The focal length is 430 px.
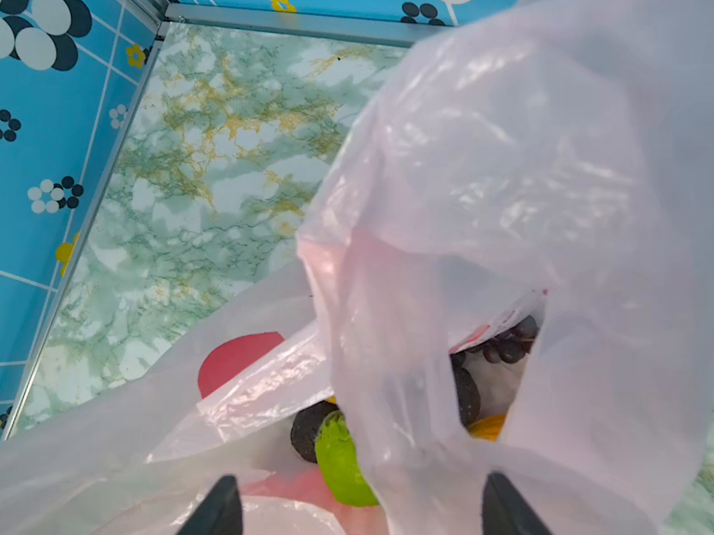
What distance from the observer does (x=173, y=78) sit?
0.569m

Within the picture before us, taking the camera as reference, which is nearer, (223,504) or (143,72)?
(223,504)

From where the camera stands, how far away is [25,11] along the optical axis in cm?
50.5

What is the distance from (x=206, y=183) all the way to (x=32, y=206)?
26.6 centimetres

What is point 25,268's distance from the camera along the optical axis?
0.586m

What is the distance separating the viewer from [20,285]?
586mm

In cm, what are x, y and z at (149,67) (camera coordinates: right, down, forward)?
(-29.5, -26.6, 59.5)

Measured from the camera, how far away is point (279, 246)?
462 mm

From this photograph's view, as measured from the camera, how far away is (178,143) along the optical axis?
54.2 centimetres

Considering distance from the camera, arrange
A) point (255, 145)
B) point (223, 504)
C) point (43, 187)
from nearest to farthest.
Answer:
1. point (223, 504)
2. point (255, 145)
3. point (43, 187)

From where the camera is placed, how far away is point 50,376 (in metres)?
0.543

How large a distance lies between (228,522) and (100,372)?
51.6 cm

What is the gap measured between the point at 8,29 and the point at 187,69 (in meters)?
0.203

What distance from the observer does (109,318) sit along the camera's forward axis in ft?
1.725

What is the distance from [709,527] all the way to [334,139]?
0.433 m

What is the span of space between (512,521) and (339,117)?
0.438 m

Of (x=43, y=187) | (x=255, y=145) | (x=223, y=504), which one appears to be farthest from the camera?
(x=43, y=187)

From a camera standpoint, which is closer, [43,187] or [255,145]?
[255,145]

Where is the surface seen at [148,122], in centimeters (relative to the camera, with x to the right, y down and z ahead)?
(-28.2, -18.5, 57.1)

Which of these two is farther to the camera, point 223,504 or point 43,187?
point 43,187

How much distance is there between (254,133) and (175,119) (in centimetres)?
13.3

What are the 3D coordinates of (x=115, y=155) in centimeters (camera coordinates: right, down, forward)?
(-33.5, -14.5, 58.2)

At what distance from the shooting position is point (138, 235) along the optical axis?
535 mm
